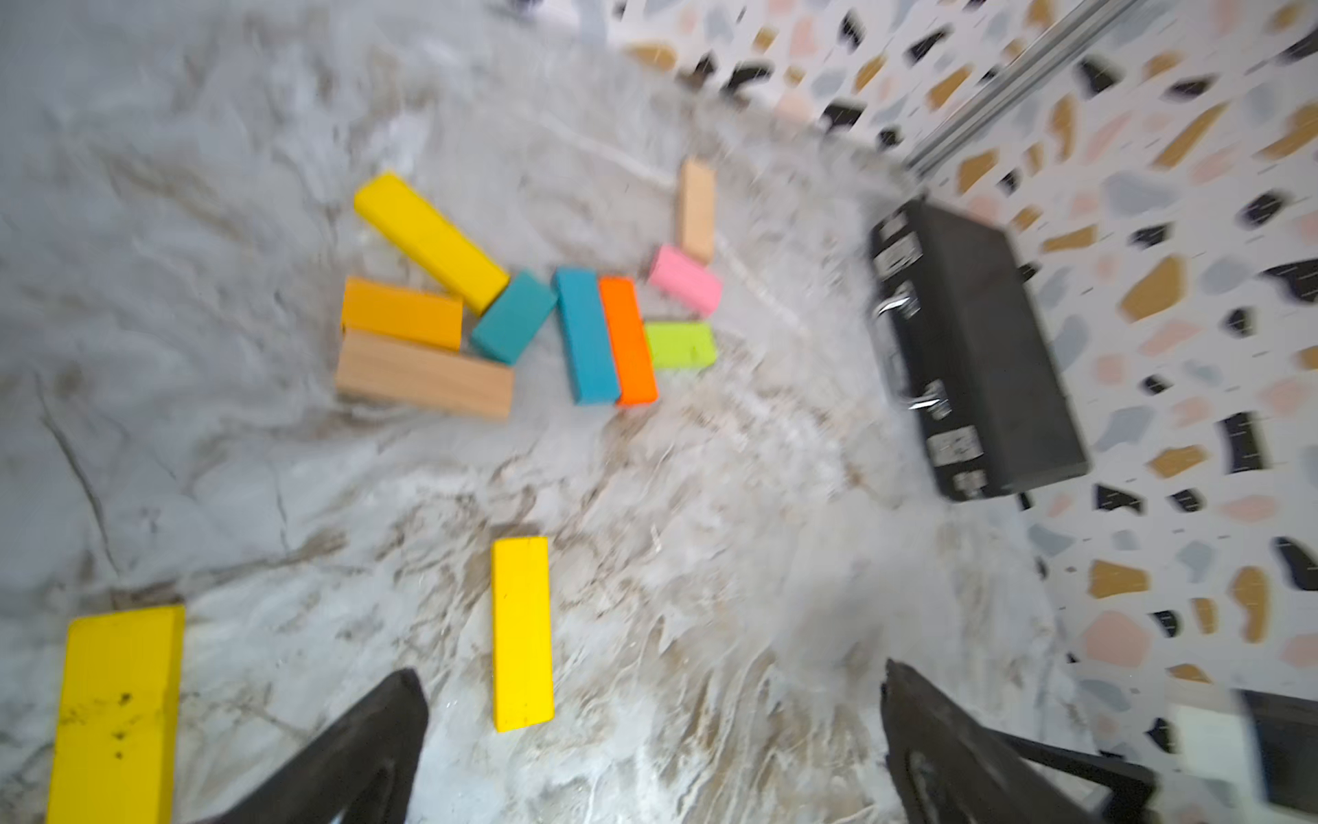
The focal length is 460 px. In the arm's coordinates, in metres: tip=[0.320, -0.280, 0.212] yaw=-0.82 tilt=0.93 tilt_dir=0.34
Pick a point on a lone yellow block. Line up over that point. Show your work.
Lone yellow block: at (524, 634)
Going straight down, the gripper lands at: (481, 643)
Offset right in the picture: about 0.020 m
Offset up in the picture: about 0.005 m
Picture right, in the arm's axes = (cos(yaw), sin(yaw)) = (cos(-0.82), sin(-0.82)) = (0.682, -0.731)
Picture up, in the arm's axes = (-sin(yaw), cos(yaw)) = (0.731, 0.682)
Move = offset right * picture right + offset up * picture up = 0.020 * (0.682, -0.731) + 0.005 * (0.731, 0.682) = (0.017, -0.011) m
Goal = tip + move = (0.320, -0.280) + (0.017, -0.011) = (0.337, -0.291) m
Distance to move = sqrt(0.017^2 + (-0.011)^2) = 0.02025 m
Lined up before moving (within 0.02 m)? 0.02025 >= 0.02, so no
